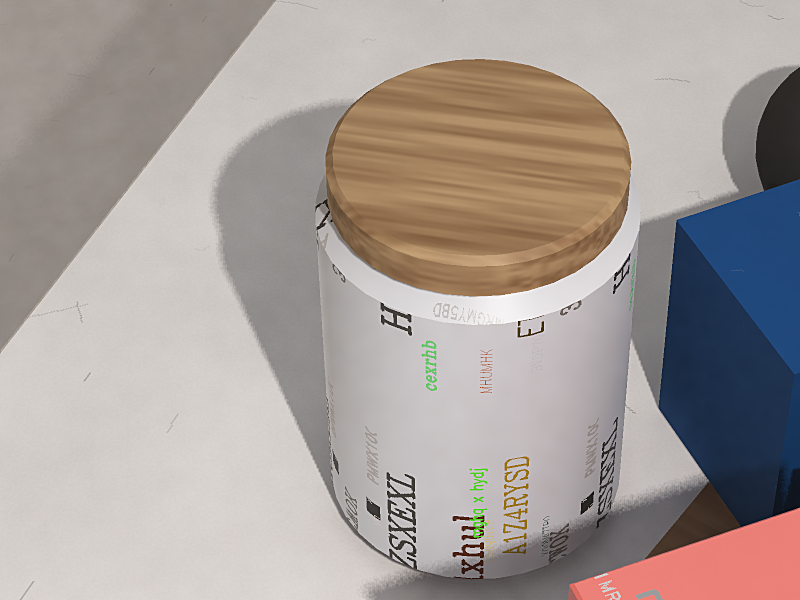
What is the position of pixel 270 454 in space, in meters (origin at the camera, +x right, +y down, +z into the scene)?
(-0.041, 0.049, 0.718)

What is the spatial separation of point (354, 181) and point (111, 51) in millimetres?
1525

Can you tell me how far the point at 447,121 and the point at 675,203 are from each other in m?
0.19

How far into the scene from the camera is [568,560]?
0.69 m

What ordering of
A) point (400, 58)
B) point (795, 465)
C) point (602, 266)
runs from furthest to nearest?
point (400, 58), point (795, 465), point (602, 266)

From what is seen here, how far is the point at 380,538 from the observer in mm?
678

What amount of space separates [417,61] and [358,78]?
24mm

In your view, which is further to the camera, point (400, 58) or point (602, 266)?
point (400, 58)

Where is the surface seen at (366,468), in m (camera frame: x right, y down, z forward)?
(-0.010, 0.049, 0.660)

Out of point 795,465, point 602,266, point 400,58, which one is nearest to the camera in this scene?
point 602,266

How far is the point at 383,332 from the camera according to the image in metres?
0.61

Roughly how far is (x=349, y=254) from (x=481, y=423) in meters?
0.06

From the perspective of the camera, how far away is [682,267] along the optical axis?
0.67m

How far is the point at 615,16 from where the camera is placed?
867mm

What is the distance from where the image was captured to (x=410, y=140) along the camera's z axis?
0.62 metres

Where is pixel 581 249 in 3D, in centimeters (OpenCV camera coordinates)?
(4.7, -1.3, 59.4)

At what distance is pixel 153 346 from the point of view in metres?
0.75

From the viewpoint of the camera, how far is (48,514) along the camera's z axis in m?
0.70

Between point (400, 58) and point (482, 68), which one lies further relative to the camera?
point (400, 58)

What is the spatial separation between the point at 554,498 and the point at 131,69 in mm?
1476

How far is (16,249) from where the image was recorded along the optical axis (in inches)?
75.49
